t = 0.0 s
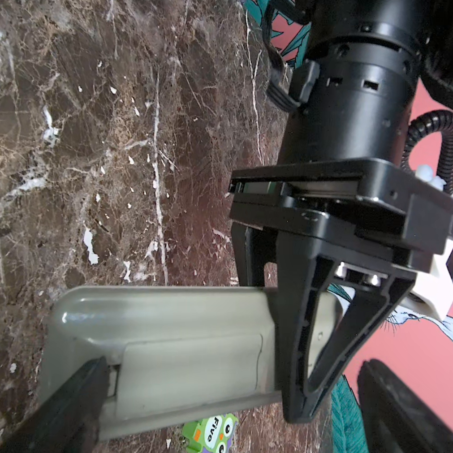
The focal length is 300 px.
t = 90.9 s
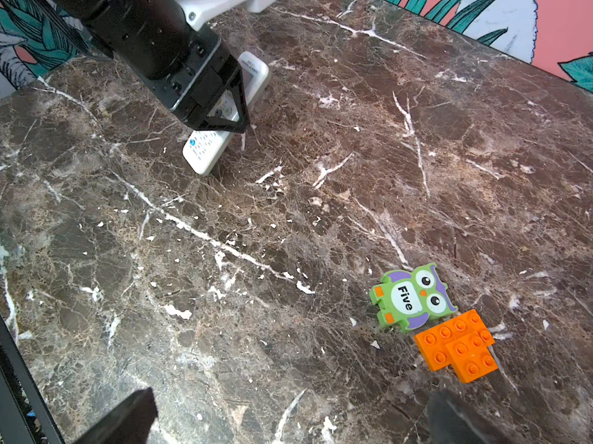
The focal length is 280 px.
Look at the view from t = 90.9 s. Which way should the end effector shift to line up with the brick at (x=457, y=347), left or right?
right
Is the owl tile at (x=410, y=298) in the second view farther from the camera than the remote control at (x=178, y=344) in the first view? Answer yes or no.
yes
